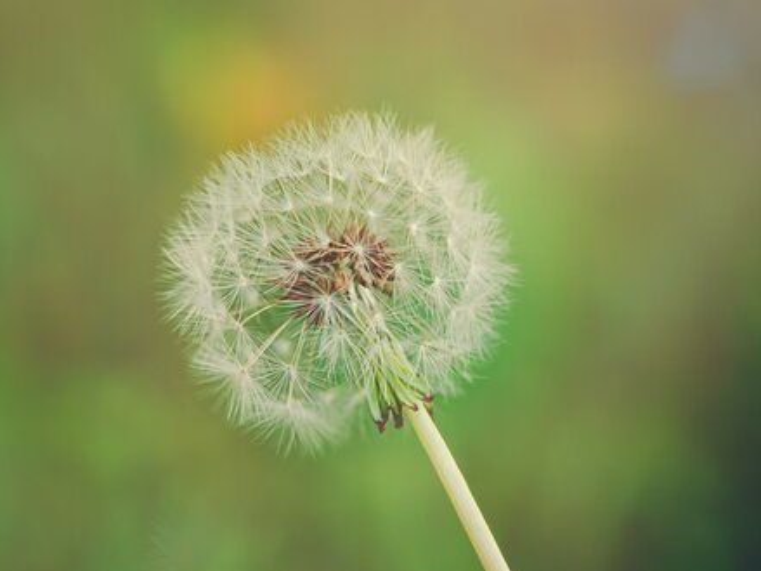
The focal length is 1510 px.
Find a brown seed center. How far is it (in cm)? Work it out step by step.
Location: (335, 269)
Endpoints: (283, 295), (387, 247)
Apparent size = sqrt((387 - 283)**2 + (295 - 247)**2) = 115 px
True size ~ 1.5 cm
Distance = focal length * true size / apparent size = 1510 * 1.5 / 115 = 19.7 cm
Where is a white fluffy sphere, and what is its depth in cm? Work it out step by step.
Location: (335, 276)
Endpoints: (189, 335), (487, 210)
Apparent size = sqrt((487 - 189)**2 + (335 - 210)**2) = 323 px
True size ~ 4.3 cm
Distance = focal length * true size / apparent size = 1510 * 4.3 / 323 = 20.1 cm
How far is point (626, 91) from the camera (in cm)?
22.9
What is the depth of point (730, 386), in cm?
23.0
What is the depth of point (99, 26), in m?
0.218
